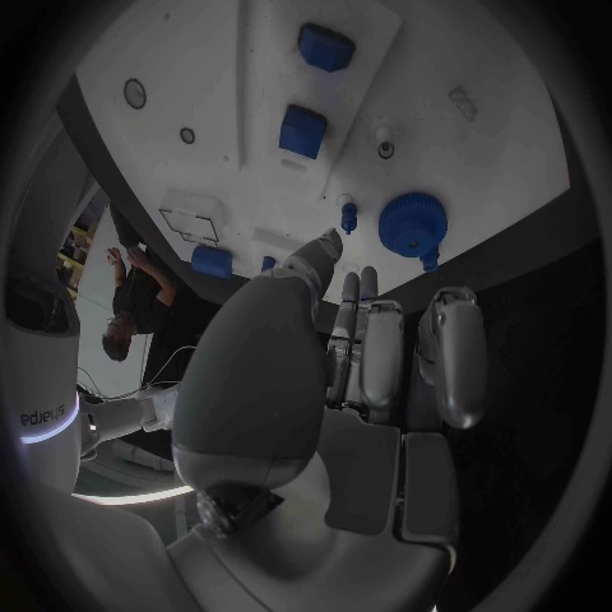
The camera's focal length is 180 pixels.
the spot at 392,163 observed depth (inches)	3.8
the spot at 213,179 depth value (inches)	5.1
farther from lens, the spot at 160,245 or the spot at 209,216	spot at 160,245
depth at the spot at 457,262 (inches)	6.4
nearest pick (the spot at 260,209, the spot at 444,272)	spot at 260,209
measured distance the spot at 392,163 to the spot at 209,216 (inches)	6.5
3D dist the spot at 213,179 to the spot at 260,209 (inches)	2.1
